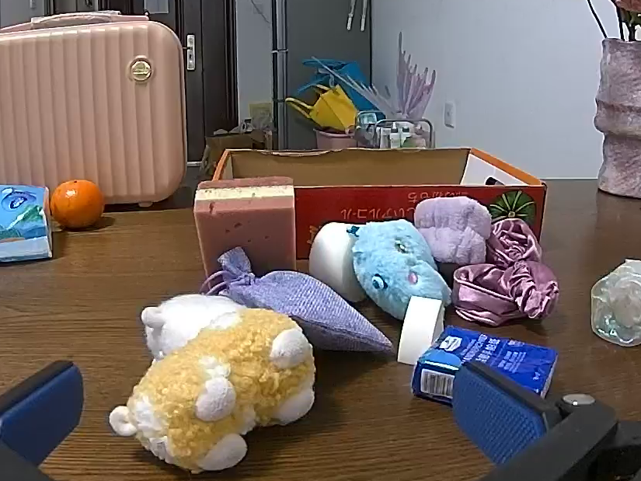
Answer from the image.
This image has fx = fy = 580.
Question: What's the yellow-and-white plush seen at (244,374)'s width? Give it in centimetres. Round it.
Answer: 5 centimetres

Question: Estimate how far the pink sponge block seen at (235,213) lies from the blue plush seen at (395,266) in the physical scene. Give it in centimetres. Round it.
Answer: 12 centimetres

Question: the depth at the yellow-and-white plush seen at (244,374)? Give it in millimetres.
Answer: 268 millimetres

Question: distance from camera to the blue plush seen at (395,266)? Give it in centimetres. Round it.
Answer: 39 centimetres

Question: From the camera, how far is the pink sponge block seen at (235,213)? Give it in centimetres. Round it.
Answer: 40 centimetres

